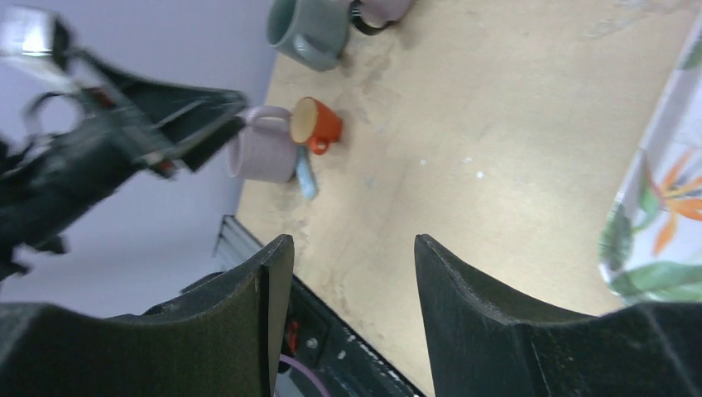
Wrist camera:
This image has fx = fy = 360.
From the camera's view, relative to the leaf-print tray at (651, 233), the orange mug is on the left.
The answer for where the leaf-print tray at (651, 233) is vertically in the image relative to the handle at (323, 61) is down.
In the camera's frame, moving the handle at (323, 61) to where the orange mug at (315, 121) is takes 1 centimeter left, 9 centimeters down and 3 centimeters back.
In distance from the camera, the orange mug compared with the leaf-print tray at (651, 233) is farther.
